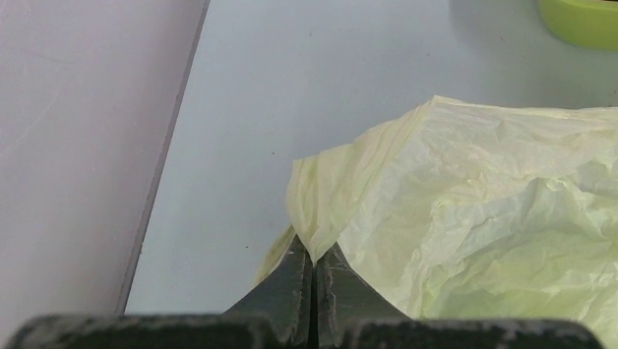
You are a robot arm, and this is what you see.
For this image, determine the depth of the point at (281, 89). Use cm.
The point at (281, 89) sits about 50.8cm away.
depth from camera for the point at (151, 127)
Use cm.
Looks like 56.6cm.
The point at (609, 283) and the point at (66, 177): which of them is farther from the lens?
The point at (66, 177) lies farther out.
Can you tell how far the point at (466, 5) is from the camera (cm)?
Estimated at 47.2cm.
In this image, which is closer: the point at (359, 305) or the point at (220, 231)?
It looks like the point at (359, 305) is nearer.
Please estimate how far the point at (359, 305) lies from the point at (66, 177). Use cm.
Approximately 45.7cm.
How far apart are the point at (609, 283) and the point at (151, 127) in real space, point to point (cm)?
Around 52.1cm.
